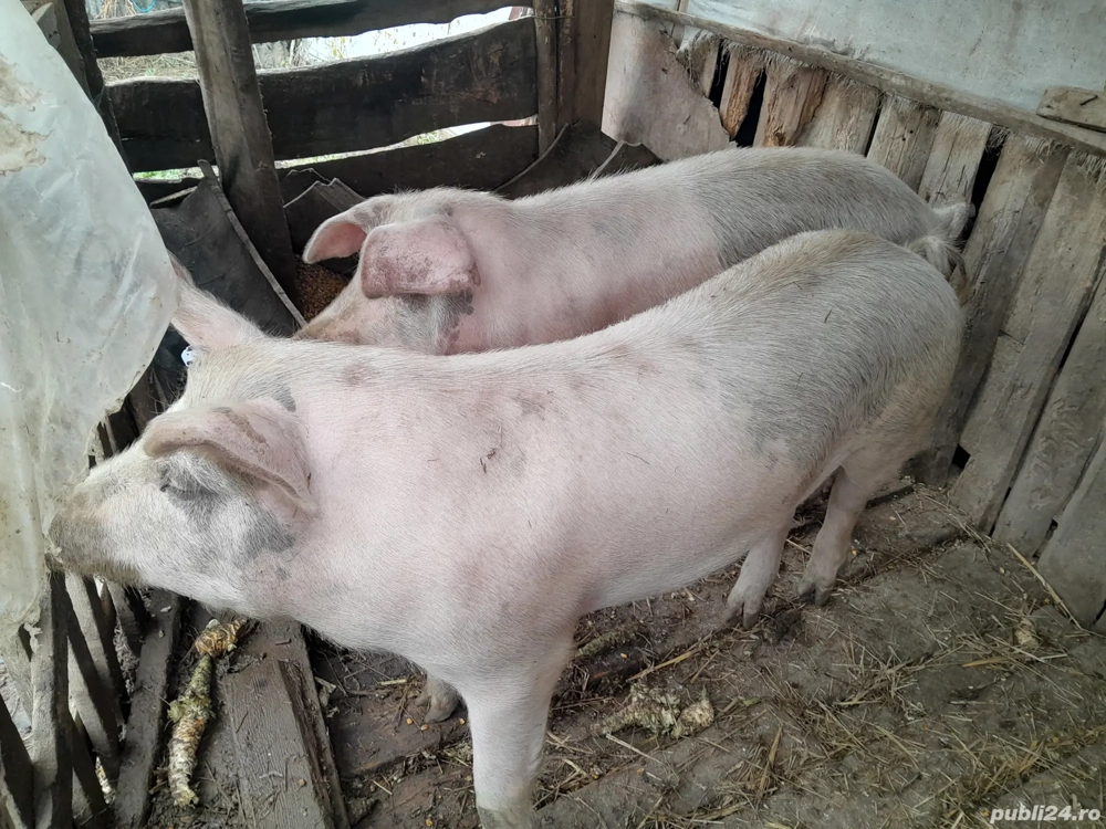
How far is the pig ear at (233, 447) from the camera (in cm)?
72.7
